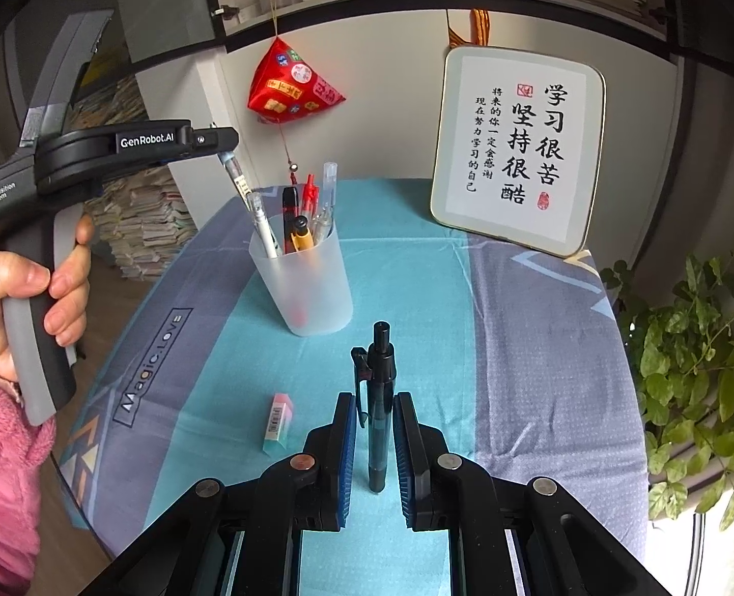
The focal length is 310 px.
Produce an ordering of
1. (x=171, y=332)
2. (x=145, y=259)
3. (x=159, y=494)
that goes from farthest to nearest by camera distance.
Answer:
(x=145, y=259)
(x=171, y=332)
(x=159, y=494)

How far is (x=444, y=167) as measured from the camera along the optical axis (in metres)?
0.35

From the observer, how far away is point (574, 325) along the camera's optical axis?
247 millimetres

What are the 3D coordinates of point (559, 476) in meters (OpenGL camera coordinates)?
(0.134, -0.121, -0.160)

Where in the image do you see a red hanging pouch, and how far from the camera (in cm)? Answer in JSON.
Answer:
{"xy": [291, 88], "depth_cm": 49.1}

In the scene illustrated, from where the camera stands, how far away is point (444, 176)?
0.35 metres

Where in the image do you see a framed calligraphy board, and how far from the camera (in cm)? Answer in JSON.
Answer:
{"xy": [519, 151], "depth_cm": 29.8}

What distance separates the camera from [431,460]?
0.08 metres

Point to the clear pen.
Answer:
(236, 176)

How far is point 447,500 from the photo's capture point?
66 mm

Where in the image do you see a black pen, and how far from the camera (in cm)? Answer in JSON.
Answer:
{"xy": [378, 410], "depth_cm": 11.4}

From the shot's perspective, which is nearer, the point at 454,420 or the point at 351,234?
the point at 454,420

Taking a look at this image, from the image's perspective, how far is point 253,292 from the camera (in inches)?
13.53

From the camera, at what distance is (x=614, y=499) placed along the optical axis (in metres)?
0.13

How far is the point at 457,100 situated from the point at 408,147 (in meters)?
0.34

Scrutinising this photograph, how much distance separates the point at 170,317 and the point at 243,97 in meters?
0.59

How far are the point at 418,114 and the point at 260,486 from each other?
690mm

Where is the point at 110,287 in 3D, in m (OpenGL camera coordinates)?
(-1.574, 0.102, -1.454)

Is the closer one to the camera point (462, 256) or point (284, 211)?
point (284, 211)

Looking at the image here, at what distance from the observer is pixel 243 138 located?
0.70 metres

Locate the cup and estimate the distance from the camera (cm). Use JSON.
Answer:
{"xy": [303, 277], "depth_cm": 23.5}

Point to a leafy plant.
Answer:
[702,370]

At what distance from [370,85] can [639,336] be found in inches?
27.82
